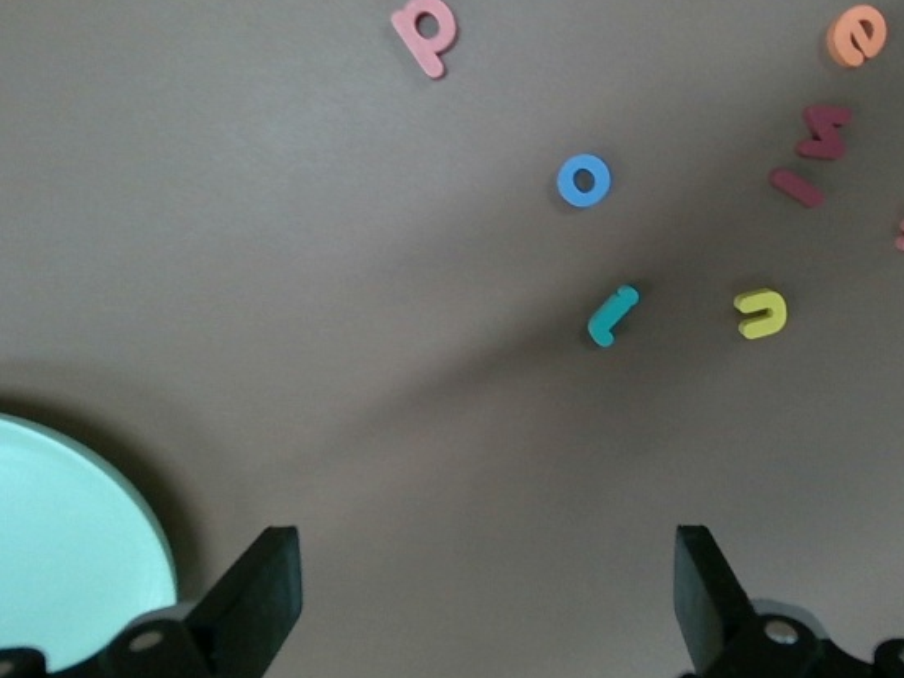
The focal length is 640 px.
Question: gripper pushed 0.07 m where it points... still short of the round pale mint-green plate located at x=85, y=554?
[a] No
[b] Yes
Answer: b

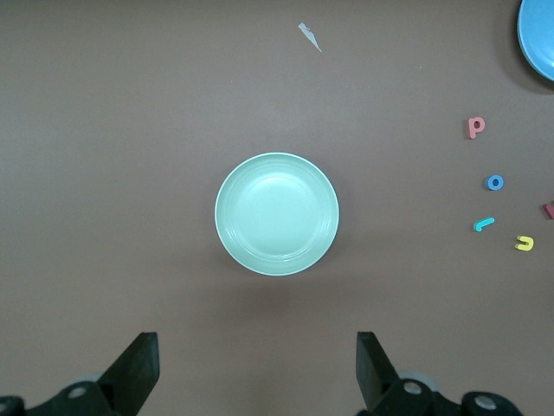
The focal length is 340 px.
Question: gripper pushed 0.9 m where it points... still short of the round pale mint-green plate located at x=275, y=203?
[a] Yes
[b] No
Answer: b

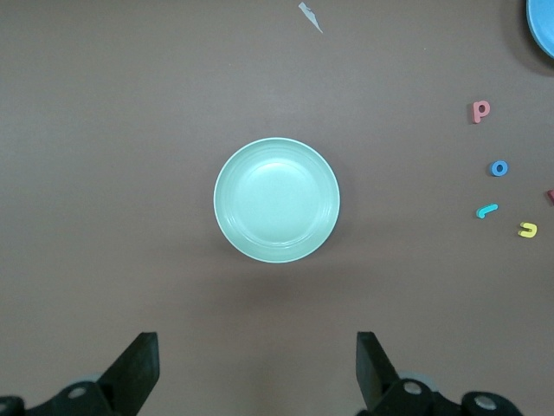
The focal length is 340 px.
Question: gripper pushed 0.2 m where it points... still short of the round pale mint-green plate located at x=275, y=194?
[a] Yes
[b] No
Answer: a

